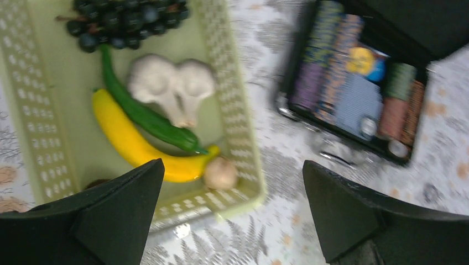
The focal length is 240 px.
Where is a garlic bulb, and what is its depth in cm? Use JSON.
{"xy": [220, 175], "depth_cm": 29.5}
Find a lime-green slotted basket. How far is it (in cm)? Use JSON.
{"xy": [49, 73], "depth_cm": 26.6}
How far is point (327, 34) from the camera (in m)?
0.357
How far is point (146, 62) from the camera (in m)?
0.280
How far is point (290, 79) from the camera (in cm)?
34.8
